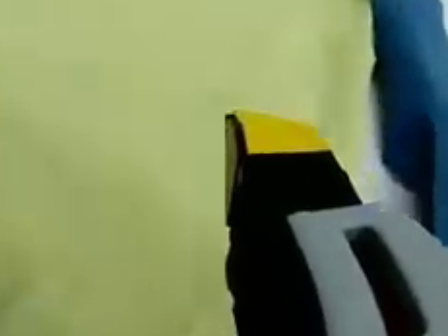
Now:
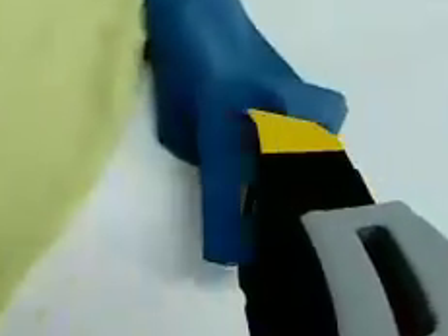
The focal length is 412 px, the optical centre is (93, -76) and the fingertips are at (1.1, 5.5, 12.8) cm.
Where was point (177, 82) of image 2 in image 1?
[405, 101]
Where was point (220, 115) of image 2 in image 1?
out of view
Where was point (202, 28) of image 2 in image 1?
[426, 47]
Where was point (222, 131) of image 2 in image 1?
out of view
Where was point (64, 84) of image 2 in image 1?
[285, 93]
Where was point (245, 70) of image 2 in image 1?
out of view
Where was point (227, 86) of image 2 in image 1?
out of view
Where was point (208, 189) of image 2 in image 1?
[445, 213]
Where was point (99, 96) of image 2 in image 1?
[326, 109]
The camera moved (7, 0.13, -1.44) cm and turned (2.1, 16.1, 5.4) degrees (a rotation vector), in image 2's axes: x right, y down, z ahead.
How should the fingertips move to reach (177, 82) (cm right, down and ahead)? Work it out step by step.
Same point in image 1: (405, 101)
Lens distortion: too large to triangulate
Depth by eye ≈ 18.8 cm
Right of the camera ≈ 4.1 cm
Down from the camera ≈ 7.7 cm
Offset = (right, down, depth) - fingertips = (4.1, 7.7, 18.8) - (1.1, 5.5, 12.8) = (3.0, 2.2, 6.0) cm
Would the fingertips close on that exact spot? no
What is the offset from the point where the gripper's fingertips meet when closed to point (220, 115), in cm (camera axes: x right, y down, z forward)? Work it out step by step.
Same point in image 1: out of view, so can't triangulate
Depth by eye ≈ 16.0 cm
Right of the camera ≈ 5.5 cm
Down from the camera ≈ 8.4 cm
Offset = (right, down, depth) - fingertips = (5.5, 8.4, 16.0) - (1.1, 5.5, 12.8) = (4.4, 2.9, 3.2) cm
Would the fingertips close on that exact spot? no
